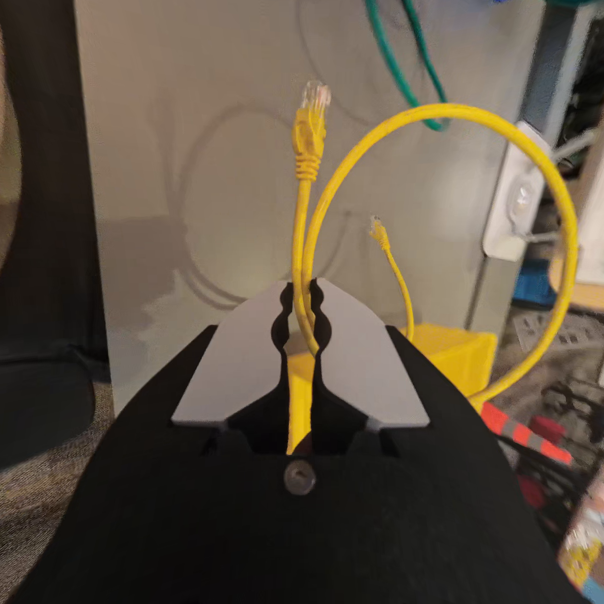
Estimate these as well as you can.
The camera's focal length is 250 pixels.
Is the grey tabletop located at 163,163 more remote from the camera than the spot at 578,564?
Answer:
No
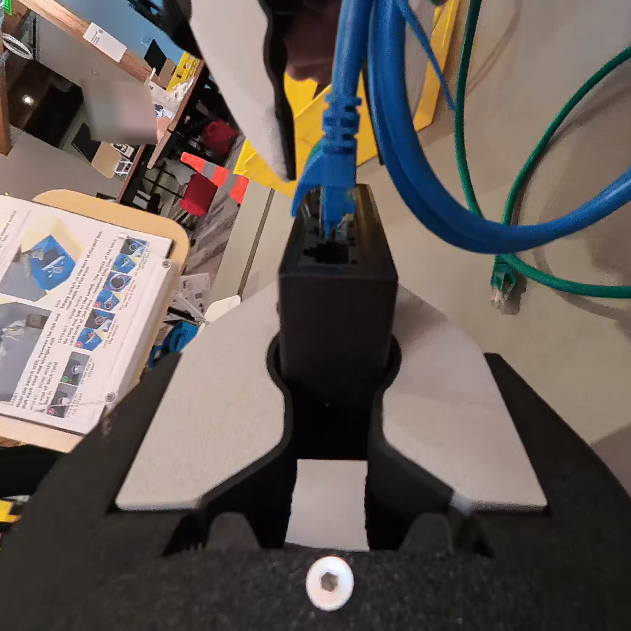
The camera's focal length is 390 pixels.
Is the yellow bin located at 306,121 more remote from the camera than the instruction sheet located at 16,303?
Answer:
No
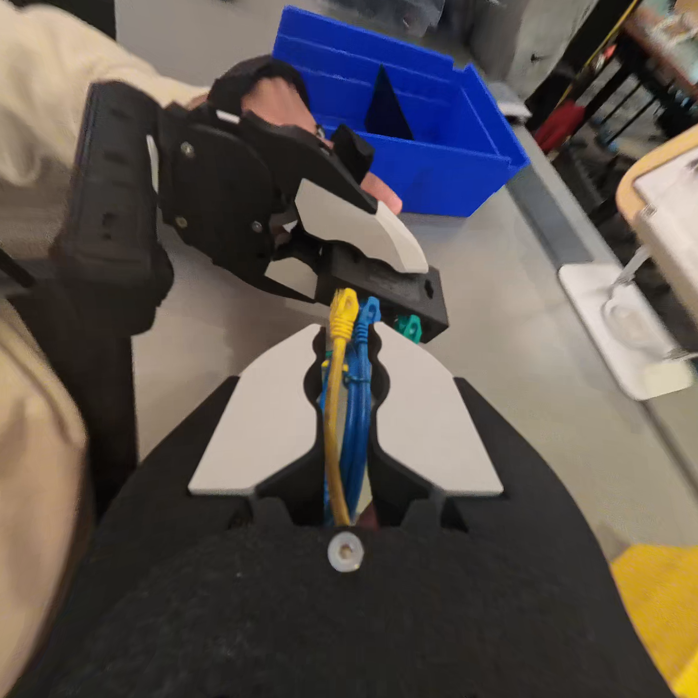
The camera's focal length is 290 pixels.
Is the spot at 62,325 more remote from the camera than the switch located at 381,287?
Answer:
Yes
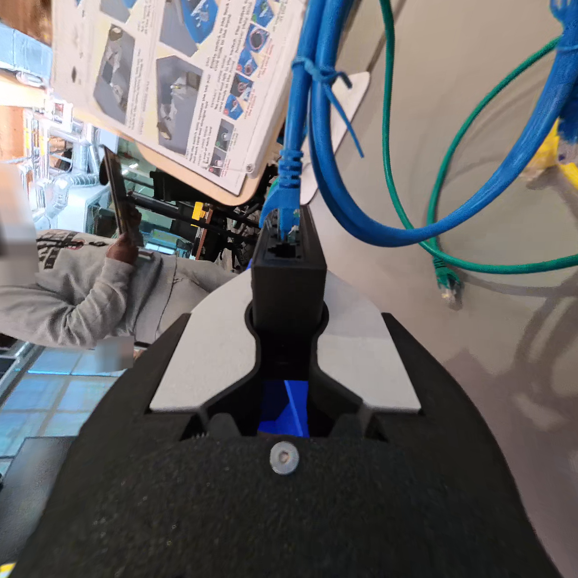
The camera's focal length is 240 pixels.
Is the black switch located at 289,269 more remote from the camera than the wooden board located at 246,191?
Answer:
No
